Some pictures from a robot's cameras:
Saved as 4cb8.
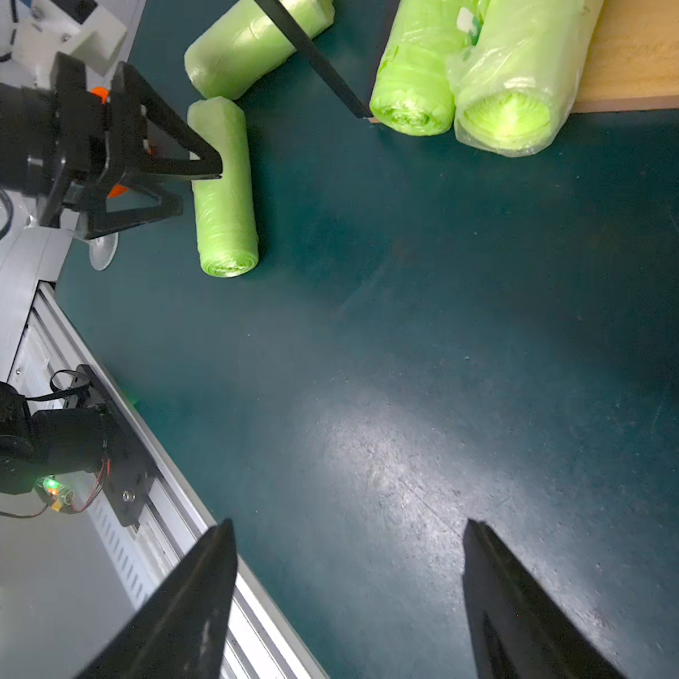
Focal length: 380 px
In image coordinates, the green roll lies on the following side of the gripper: left.
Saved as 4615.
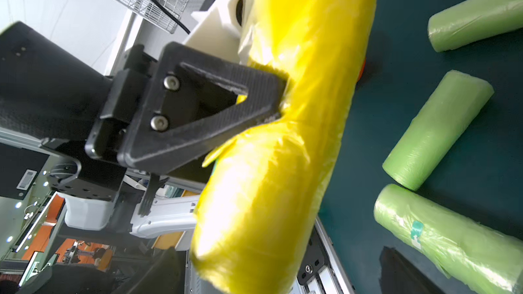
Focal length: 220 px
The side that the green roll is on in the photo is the right.
